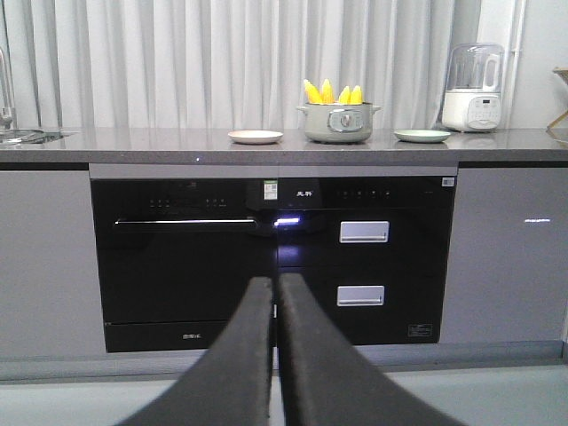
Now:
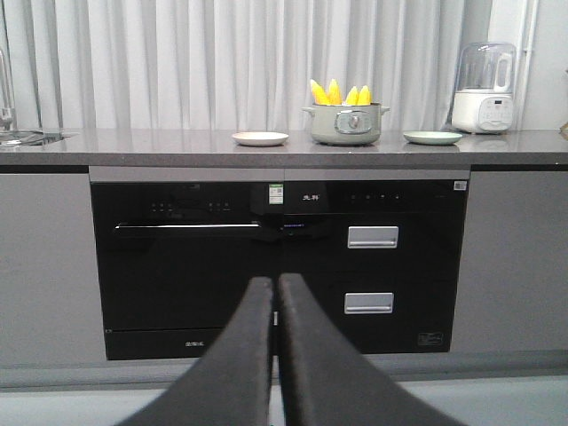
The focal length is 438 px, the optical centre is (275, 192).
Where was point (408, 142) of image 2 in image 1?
[399, 140]
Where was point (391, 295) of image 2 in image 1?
[382, 288]
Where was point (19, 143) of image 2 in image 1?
[19, 141]
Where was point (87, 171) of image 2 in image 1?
[87, 168]
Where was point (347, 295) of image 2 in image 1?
[339, 287]
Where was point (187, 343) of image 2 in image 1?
[185, 336]
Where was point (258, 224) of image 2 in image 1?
[254, 219]
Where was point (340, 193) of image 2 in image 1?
[332, 190]
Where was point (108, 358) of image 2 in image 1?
[108, 351]
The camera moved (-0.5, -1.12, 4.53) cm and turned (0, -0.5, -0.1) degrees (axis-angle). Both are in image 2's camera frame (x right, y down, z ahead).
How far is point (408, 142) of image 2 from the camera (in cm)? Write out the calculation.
Same point in image 1: (399, 140)
Lens distortion: small
With the camera's turn undone = (399, 140) rotated by (0, 0.5, 0.1) degrees = (403, 140)
Parallax in x = 403 − 408 = -5 px, too small to triangulate
Depth by eye ≈ 156.5 cm
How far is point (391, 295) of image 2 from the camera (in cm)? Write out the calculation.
Same point in image 1: (382, 288)
Lens distortion: small
With the camera's turn undone = (382, 288) rotated by (0, 0.5, 0.1) degrees = (386, 288)
Parallax in y = 288 − 295 = -7 px, too small to triangulate
Depth by eye ≈ 147.5 cm
